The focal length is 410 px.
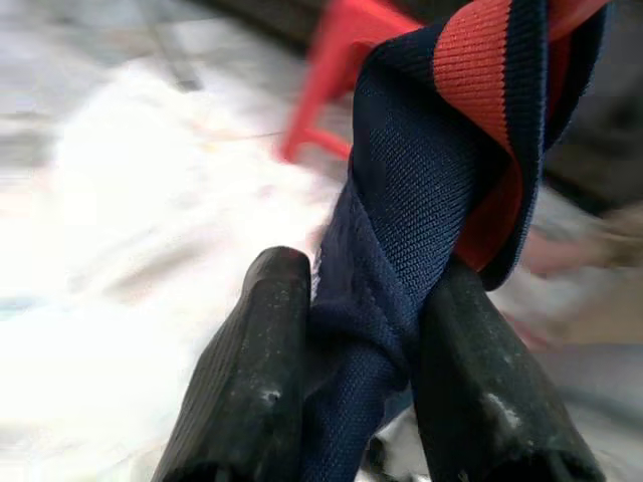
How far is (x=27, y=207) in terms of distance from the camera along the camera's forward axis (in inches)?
32.22

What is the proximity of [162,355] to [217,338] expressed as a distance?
752 millimetres

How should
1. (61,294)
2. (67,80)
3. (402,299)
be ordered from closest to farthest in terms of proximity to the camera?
(402,299) → (61,294) → (67,80)

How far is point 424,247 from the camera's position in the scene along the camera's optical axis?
0.071m

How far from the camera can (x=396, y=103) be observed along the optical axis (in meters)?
0.075

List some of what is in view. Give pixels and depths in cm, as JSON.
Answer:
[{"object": "navy shirt", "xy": [403, 201], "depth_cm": 7.2}]

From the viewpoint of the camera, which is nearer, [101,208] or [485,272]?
[485,272]

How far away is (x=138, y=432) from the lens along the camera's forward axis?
665mm

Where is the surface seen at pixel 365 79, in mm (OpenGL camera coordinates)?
(8, 32, -80)

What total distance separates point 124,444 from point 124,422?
0.111 feet

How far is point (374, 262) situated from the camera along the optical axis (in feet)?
0.238

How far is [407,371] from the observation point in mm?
72

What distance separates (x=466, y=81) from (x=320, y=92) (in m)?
0.862

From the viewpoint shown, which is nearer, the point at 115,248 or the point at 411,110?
the point at 411,110

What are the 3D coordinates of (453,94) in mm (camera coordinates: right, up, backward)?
(21, 24, -67)

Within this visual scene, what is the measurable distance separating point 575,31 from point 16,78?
4.052 ft

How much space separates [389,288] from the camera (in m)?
0.070

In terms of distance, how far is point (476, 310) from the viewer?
6.5cm
